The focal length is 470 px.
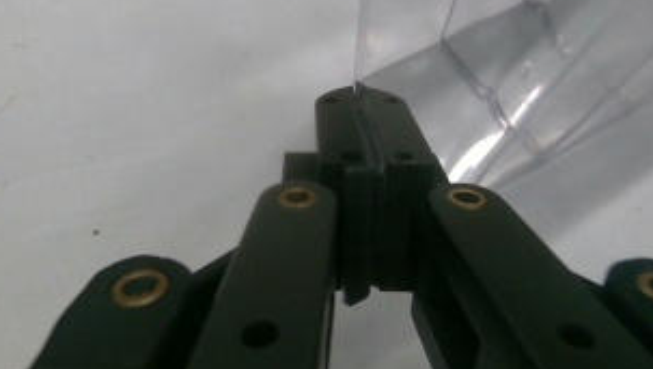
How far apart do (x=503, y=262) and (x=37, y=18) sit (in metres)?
0.19

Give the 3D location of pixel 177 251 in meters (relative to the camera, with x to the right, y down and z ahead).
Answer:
(-0.045, 0.020, 0.142)

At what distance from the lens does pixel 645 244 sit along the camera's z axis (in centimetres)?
14.6

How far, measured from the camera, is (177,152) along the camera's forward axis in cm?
15.6

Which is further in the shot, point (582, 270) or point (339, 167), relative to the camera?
point (582, 270)

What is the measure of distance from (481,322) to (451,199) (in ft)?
0.08

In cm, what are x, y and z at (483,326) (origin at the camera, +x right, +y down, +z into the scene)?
(2.1, 1.9, 6.3)

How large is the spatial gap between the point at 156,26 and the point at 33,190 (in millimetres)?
75

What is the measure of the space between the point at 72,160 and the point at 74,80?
0.108 ft

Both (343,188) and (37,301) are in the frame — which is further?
(37,301)

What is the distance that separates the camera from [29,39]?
174mm

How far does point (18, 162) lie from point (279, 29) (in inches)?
4.02

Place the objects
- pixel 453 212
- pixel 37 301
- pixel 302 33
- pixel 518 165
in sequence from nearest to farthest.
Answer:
pixel 453 212, pixel 37 301, pixel 518 165, pixel 302 33

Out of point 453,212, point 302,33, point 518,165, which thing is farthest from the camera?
point 302,33

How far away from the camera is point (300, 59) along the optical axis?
173 mm

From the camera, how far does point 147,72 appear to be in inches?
6.66

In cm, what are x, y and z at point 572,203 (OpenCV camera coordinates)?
(7.9, 0.6, 15.1)

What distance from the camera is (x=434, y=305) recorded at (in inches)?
3.33

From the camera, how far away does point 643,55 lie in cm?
17.5

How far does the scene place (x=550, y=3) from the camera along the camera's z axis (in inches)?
7.29

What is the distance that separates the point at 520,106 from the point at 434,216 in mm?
106

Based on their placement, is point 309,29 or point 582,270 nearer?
point 582,270

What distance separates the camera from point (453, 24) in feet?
0.59
